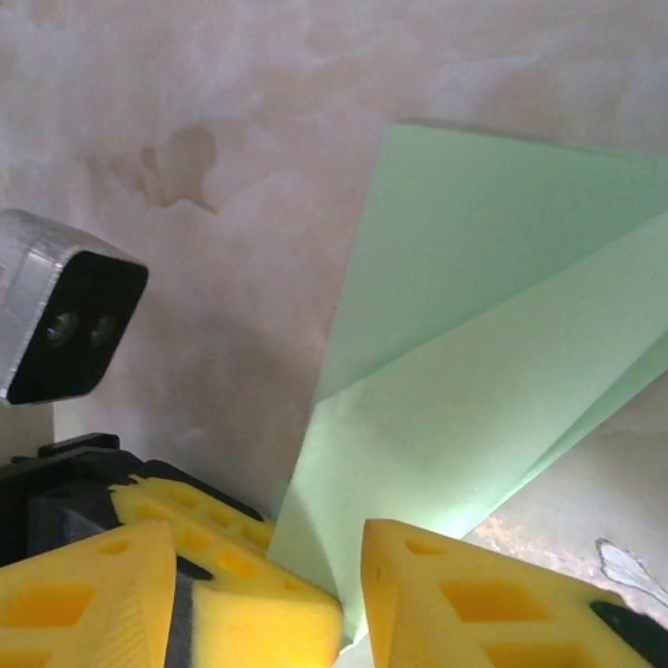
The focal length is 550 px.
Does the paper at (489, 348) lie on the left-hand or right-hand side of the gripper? Confirmed: right.
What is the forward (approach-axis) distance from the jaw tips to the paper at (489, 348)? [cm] 3.6 centimetres in the pointing direction.
